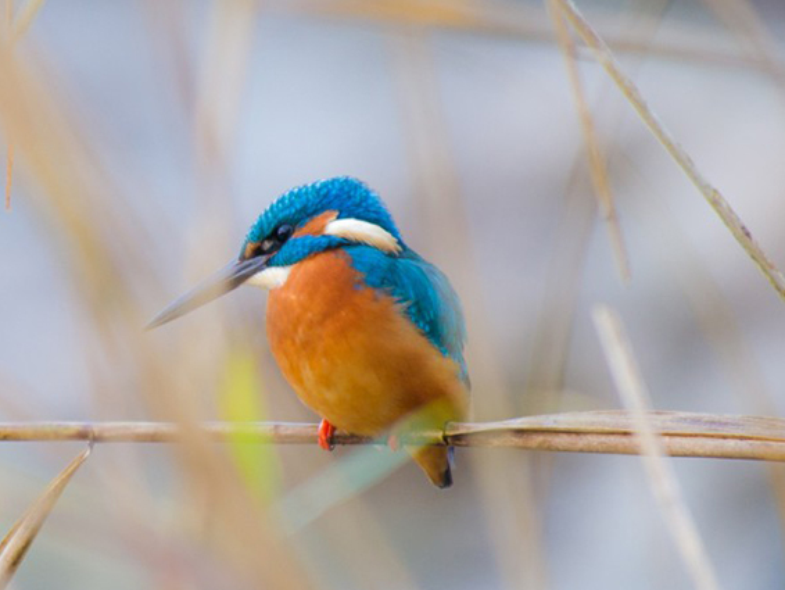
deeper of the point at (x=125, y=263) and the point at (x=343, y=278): the point at (x=343, y=278)
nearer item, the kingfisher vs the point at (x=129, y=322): the point at (x=129, y=322)
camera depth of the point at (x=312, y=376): 0.50 m
